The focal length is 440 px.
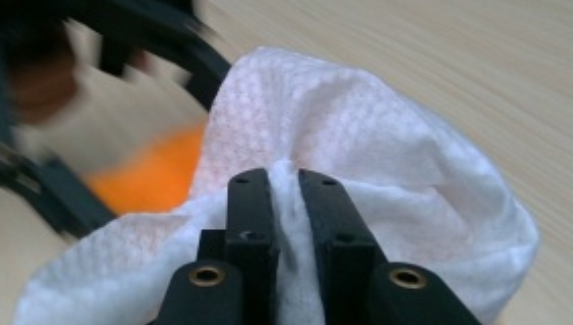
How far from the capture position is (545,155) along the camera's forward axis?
0.937ft

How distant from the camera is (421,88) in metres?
0.330

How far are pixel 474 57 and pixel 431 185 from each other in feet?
0.891

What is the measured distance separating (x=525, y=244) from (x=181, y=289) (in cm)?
9.1

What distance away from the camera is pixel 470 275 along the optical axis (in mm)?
105

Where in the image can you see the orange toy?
(153,173)

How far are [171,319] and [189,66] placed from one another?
5.07 inches

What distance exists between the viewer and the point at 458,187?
0.381 ft

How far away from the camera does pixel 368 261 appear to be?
0.073m

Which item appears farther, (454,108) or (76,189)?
(454,108)

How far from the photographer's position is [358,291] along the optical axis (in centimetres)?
7.4

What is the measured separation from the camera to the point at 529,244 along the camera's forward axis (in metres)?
0.117

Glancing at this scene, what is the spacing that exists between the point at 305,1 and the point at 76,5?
0.967ft

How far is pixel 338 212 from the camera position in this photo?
84 mm

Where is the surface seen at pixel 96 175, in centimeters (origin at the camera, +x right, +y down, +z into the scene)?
(-12.3, 0.9, 27.4)

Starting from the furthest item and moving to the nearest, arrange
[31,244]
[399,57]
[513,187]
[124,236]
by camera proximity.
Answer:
[399,57]
[513,187]
[31,244]
[124,236]

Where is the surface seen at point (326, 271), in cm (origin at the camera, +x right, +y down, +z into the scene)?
(0.6, 1.8, 7.4)

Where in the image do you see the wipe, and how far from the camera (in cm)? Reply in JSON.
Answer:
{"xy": [374, 163], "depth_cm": 12.0}

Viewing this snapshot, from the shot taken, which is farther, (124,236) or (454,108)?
(454,108)
